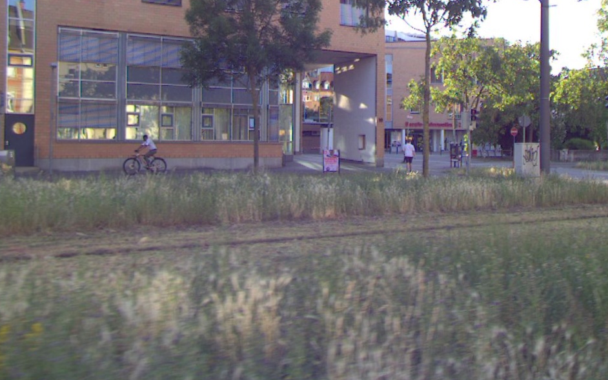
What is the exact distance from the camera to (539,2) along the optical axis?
19.1 metres

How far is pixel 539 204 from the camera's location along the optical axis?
14.9 m

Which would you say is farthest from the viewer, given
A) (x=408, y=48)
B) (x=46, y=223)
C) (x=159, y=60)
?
(x=408, y=48)

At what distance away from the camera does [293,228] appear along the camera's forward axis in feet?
36.1

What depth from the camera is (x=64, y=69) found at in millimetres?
30275

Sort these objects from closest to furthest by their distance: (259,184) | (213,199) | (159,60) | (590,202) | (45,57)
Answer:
(213,199) → (259,184) → (590,202) → (45,57) → (159,60)

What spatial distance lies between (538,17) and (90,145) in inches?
836

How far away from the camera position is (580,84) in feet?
130

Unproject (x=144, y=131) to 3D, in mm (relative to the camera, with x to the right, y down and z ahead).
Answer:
(-7901, -2830, 32388)

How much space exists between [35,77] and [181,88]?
6.70 metres

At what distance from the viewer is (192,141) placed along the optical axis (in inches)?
1301

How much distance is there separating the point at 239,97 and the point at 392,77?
47093 millimetres

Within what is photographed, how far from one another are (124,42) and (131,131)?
13.8 ft

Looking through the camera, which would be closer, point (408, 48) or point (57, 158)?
point (57, 158)

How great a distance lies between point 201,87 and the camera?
33.2 m

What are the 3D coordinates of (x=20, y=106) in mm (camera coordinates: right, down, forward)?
(-14702, -4252, 34105)

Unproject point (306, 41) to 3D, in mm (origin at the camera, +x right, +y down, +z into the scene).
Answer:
(130, -6041, 26509)

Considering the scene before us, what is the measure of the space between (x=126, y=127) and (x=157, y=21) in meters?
5.28

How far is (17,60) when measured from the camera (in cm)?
3387

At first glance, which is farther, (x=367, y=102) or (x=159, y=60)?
(x=367, y=102)

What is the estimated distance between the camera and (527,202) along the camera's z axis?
1528cm

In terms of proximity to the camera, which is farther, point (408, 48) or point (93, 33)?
point (408, 48)

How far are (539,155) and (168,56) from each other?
19.8 metres
